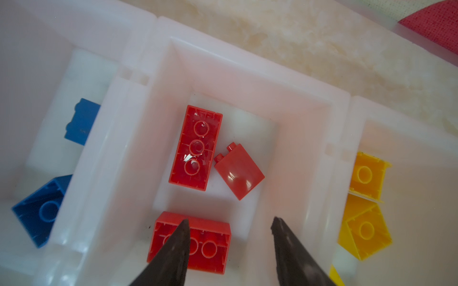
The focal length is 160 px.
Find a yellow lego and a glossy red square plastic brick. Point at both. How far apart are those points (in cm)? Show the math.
Yellow lego: at (365, 236), depth ~ 12.9 cm
Glossy red square plastic brick: at (189, 173), depth ~ 13.7 cm
Difference in the image plane ~ 15.1 cm
Depth difference = 13.7 - 12.9 = 0.8 cm
Distance = sqrt(difference in the image plane**2 + depth difference**2) = sqrt(15.1**2 + 0.8**2) = 15.1 cm
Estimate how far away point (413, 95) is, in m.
0.191
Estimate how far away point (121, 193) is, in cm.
8.8
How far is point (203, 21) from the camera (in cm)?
17.4
